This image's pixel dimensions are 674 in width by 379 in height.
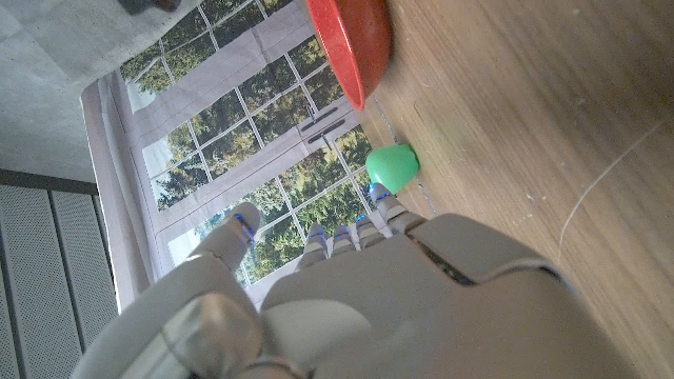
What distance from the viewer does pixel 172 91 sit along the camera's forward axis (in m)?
0.841

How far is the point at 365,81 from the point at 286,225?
510 mm

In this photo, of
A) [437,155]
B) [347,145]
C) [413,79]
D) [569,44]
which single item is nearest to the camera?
[569,44]

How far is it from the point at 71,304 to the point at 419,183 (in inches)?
63.57

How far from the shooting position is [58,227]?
1201 millimetres

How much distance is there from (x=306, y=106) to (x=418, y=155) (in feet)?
1.607

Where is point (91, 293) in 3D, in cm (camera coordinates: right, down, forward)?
(-121.1, 45.4, 118.8)

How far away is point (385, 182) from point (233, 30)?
32.83 inches

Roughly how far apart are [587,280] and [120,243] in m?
1.016

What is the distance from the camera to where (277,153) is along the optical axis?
727 mm

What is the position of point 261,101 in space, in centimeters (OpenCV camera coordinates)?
(-22.7, -27.8, 76.4)

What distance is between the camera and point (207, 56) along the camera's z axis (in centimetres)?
83.2

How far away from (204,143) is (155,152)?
0.189 metres

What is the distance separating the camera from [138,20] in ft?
2.803

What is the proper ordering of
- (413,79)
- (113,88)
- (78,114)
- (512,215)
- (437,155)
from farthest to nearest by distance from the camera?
(78,114)
(113,88)
(437,155)
(413,79)
(512,215)

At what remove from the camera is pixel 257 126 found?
0.754m

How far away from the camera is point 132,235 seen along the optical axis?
75.2 cm

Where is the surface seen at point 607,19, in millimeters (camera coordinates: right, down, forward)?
(98, -57, 84)

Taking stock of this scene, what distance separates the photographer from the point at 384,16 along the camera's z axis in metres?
0.227

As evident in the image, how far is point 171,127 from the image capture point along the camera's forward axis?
816 mm

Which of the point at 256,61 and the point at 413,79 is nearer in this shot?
the point at 413,79

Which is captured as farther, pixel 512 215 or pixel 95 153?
pixel 95 153

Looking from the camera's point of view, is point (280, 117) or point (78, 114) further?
point (78, 114)
